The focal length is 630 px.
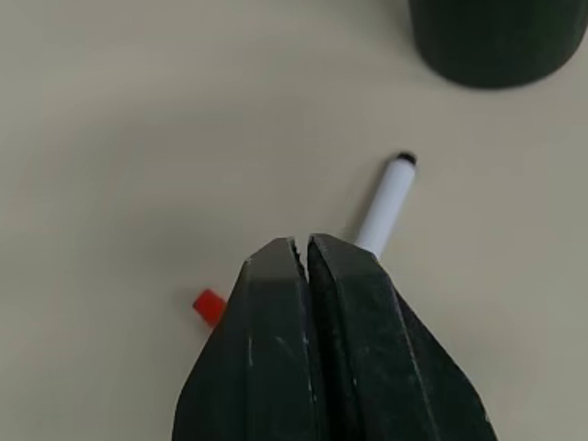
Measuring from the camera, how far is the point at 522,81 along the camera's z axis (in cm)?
22.2

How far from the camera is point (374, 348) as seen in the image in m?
0.07

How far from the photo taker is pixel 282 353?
67mm

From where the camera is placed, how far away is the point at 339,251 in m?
0.08

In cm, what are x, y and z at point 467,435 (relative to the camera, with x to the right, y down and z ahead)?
(1.6, 2.1, 6.1)

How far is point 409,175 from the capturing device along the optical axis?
0.693 feet

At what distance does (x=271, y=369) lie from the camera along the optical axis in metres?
0.07

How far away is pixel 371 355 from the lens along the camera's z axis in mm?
66

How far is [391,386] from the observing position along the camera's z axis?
63mm

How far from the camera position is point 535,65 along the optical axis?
0.701 feet
